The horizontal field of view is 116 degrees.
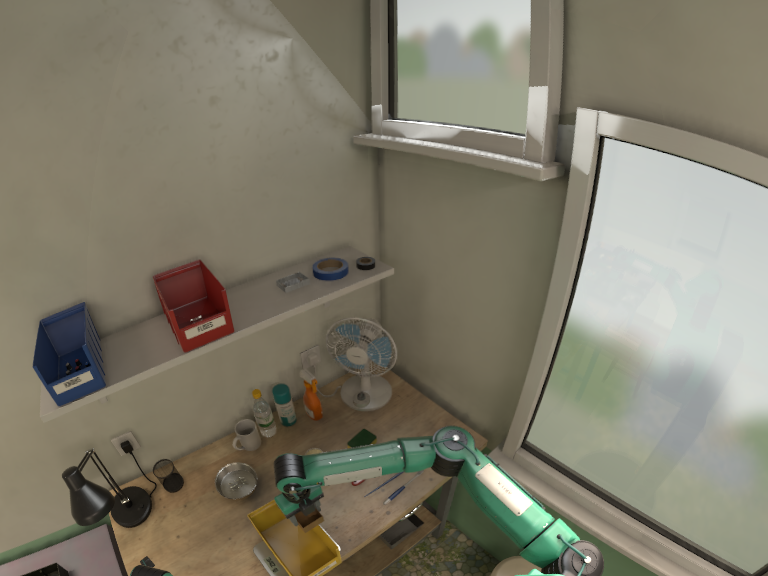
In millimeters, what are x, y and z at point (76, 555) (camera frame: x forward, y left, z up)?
(823, 1154, -1004)

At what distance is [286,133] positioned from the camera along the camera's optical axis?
103.0 cm

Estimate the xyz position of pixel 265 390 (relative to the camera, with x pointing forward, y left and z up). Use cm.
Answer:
(134.4, 44.7, -38.6)

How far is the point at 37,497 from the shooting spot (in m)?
0.775

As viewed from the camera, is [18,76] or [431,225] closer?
[18,76]

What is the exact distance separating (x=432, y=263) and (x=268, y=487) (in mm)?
942

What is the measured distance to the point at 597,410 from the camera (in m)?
0.918

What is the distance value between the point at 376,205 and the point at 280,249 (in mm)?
406

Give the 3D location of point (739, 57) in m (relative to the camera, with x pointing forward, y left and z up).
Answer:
(0.387, -0.671, 0.435)

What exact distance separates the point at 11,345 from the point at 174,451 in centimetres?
70.0

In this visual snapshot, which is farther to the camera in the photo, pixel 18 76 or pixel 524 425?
pixel 524 425

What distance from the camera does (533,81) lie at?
0.699 metres

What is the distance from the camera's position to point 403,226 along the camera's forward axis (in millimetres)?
1316

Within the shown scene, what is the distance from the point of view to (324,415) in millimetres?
1399

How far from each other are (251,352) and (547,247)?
0.995 meters

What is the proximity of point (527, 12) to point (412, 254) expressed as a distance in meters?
0.871

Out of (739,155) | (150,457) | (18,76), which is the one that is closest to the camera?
(739,155)

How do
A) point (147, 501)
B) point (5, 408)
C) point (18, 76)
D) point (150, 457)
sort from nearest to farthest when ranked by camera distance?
1. point (18, 76)
2. point (5, 408)
3. point (147, 501)
4. point (150, 457)

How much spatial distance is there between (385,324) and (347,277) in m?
0.516

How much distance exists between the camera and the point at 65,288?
74.4 centimetres

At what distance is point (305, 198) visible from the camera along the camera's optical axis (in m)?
1.164

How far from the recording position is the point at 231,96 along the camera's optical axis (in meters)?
0.874

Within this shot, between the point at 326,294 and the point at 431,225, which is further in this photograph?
the point at 431,225
